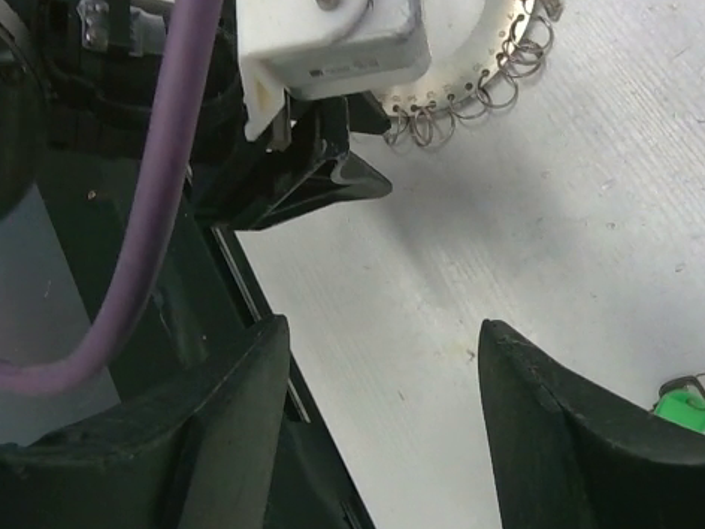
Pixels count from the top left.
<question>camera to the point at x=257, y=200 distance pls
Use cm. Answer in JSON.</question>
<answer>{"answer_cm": 24.2}</answer>
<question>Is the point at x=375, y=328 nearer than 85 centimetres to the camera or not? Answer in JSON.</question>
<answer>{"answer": true}</answer>
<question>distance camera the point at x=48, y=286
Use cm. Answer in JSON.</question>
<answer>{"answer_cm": 50.9}</answer>
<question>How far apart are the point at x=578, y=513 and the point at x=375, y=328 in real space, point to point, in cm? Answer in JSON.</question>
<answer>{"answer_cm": 28.3}</answer>
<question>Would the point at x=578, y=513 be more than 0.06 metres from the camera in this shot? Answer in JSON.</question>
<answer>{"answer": true}</answer>
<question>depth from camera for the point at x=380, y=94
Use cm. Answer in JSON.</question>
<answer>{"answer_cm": 35.3}</answer>
